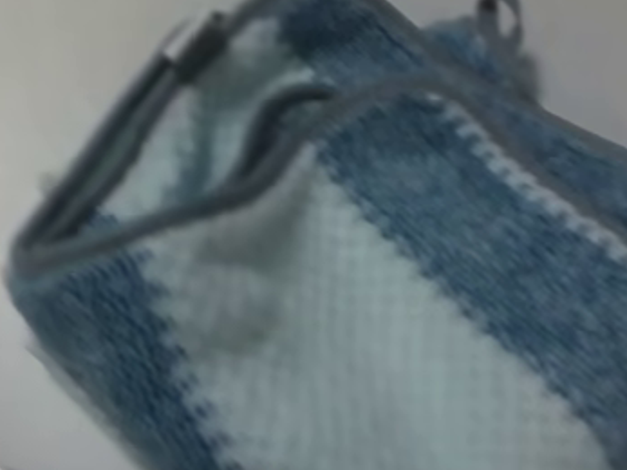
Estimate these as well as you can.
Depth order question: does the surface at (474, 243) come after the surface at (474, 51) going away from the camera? No.
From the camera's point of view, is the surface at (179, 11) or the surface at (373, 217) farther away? The farther one is the surface at (179, 11).
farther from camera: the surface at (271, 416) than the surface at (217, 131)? No.
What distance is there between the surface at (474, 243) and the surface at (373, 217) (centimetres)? Roughly 3.0 centimeters in a straight line.
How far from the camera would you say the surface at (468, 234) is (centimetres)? 32.1 centimeters.
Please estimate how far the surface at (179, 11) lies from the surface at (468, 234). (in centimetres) The distance is about 16.5 centimeters.
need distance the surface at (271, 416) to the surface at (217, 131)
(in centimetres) Roughly 11.0 centimeters.
